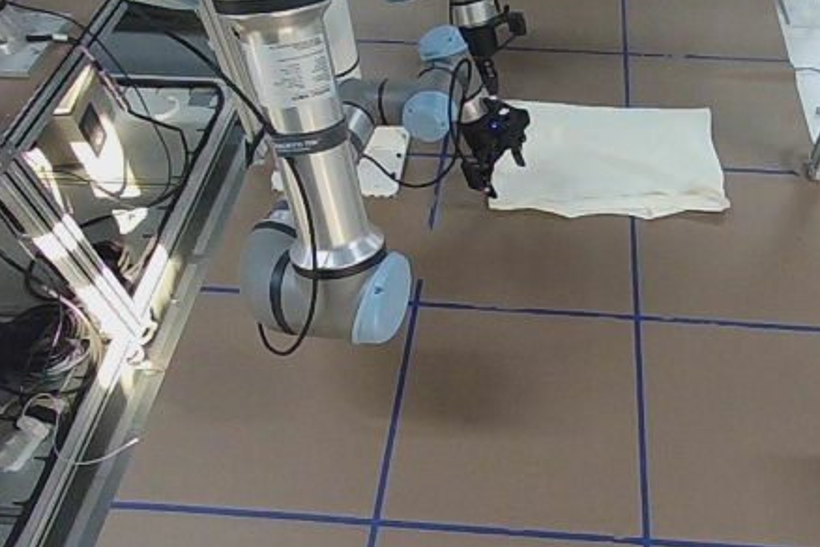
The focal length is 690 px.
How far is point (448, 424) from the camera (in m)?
1.112
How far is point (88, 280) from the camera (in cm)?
189.1
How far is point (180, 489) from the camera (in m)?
1.049
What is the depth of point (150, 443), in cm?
109.0
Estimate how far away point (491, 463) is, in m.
1.072
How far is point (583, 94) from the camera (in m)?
1.612
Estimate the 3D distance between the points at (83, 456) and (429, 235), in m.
1.272
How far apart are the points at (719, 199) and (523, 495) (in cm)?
73.5
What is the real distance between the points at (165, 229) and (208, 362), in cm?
134.8
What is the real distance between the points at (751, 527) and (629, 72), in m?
1.105
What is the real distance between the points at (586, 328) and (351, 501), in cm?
49.0
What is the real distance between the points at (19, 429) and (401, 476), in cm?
139.3
